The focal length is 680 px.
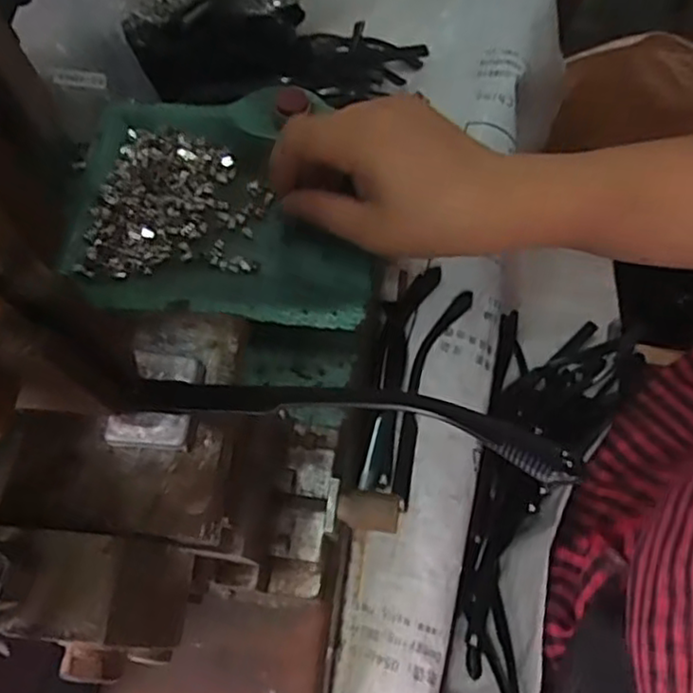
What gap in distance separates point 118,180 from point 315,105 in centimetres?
14.6

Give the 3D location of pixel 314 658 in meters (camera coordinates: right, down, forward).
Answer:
(-0.017, 0.156, 0.343)

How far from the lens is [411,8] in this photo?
0.678 meters

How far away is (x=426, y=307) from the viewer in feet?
1.536

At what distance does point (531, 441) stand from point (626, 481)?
35.2 cm

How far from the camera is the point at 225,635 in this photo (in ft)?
1.146

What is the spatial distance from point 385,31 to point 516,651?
55.7 centimetres

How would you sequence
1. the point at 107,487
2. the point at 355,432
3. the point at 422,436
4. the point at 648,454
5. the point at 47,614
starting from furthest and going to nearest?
the point at 648,454
the point at 422,436
the point at 355,432
the point at 107,487
the point at 47,614

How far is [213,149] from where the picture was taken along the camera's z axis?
469mm

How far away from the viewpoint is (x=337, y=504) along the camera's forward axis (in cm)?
33.0

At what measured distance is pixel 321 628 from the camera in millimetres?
347

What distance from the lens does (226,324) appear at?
0.241 metres

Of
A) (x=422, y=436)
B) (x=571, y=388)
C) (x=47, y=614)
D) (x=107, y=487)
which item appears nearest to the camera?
(x=47, y=614)

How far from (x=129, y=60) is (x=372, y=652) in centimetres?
45.0

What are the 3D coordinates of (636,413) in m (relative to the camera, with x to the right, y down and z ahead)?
(0.224, 0.052, 0.540)

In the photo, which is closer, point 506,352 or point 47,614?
point 47,614

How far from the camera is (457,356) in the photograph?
454mm

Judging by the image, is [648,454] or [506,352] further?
[506,352]

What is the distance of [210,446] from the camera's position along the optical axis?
0.740 feet

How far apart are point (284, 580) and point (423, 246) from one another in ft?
0.611

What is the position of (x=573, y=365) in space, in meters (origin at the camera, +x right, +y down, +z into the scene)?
(0.187, 0.015, 0.571)

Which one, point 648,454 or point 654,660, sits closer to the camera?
point 654,660

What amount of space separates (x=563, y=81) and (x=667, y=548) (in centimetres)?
58.8
